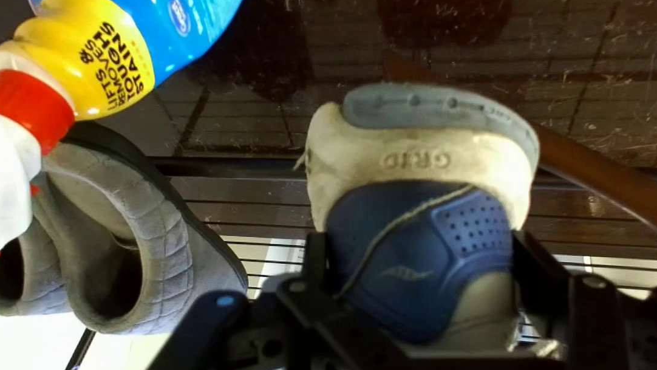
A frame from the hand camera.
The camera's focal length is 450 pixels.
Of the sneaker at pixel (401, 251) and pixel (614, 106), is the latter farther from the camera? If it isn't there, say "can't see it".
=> yes
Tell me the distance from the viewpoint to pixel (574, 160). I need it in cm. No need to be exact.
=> 23
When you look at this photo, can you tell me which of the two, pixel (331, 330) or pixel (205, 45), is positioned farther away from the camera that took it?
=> pixel (205, 45)
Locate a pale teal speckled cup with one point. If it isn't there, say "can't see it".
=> can't see it
